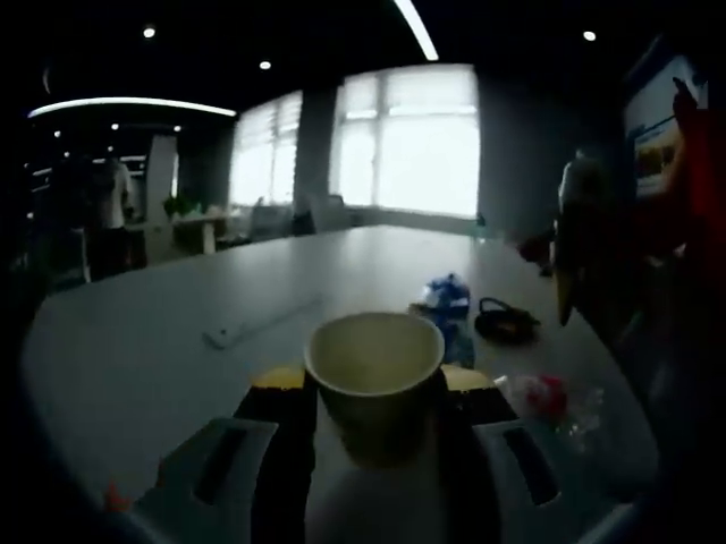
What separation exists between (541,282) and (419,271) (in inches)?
16.54

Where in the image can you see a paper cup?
[374, 373]

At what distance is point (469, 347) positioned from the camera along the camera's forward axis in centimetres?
30.1

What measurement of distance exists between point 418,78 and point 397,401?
3086 millimetres

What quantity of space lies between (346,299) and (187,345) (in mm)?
301

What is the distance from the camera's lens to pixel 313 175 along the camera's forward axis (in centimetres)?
295.3

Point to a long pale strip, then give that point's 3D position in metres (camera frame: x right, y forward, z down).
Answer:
(243,331), at (-0.190, 0.307, 0.096)

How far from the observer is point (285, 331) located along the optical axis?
327 mm

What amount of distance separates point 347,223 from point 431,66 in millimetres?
2220

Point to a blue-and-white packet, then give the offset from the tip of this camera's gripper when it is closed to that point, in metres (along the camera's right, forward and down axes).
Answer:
[446,305], offset (0.130, 0.278, 0.018)

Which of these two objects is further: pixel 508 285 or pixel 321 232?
pixel 321 232

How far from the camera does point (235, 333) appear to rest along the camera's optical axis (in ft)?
0.975

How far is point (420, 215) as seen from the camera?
8.059 ft

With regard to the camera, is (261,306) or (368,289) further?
(368,289)

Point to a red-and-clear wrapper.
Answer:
(550, 397)

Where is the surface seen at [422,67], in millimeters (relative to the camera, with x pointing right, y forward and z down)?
(586, 2085, -2346)

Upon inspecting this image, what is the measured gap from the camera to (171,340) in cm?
24.1

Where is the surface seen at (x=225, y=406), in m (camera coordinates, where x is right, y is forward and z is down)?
(-0.142, 0.169, 0.135)

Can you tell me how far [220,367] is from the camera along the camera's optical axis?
0.725ft

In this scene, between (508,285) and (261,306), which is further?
(508,285)

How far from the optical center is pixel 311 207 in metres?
1.423
